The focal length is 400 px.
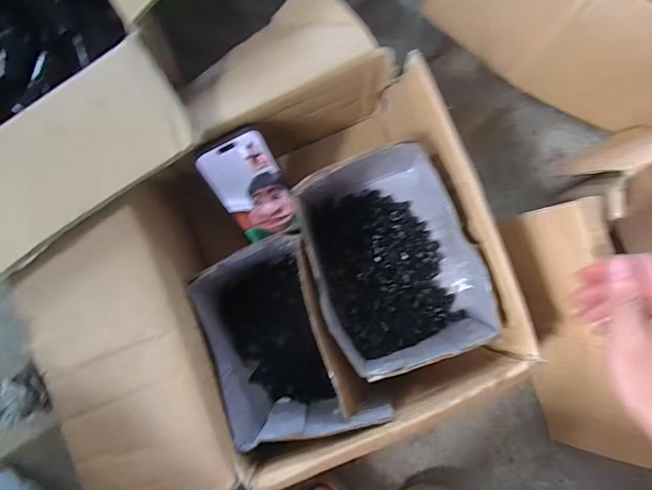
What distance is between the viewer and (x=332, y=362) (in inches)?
15.10

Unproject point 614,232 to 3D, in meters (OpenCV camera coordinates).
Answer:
(0.296, -0.013, 0.410)

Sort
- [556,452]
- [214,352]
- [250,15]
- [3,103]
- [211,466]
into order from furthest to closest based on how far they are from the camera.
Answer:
[250,15], [556,452], [3,103], [214,352], [211,466]

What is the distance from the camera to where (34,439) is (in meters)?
0.503

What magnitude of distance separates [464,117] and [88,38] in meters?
0.461

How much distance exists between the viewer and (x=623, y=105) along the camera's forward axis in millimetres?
455

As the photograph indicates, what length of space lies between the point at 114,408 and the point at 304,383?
0.201 metres

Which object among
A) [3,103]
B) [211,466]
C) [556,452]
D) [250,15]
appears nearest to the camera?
[211,466]

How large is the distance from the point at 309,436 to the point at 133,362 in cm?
17.6

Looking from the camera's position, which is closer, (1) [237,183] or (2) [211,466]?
(2) [211,466]

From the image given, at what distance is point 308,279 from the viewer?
1.286 feet

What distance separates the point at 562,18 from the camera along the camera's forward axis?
0.421 m

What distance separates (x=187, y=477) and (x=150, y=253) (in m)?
0.201

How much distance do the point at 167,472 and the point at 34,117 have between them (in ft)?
1.110

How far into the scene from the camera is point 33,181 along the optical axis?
415 millimetres

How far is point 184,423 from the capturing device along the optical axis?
1.160 feet

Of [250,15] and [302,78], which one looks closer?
[302,78]

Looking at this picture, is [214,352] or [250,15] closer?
[214,352]

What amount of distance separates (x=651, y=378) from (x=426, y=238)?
25.0 centimetres

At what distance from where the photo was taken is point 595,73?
0.446 m

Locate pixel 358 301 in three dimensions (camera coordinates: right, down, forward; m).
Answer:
(0.037, 0.063, 0.450)

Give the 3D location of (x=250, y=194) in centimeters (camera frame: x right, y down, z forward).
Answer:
(-8.1, -5.5, 43.0)

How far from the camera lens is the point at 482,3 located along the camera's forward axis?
453 mm
